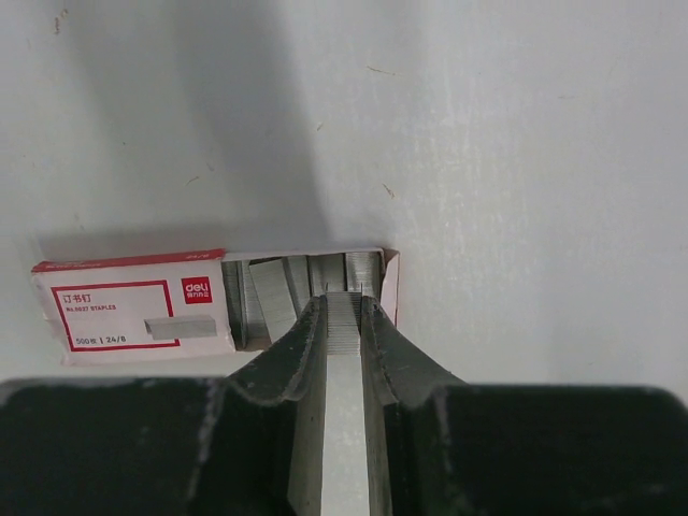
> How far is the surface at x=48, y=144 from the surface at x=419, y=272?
5 in
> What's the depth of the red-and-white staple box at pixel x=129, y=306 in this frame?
6 in
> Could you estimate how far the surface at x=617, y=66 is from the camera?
5 in
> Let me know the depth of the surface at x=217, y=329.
6 in
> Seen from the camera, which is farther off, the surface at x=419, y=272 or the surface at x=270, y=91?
The surface at x=419, y=272
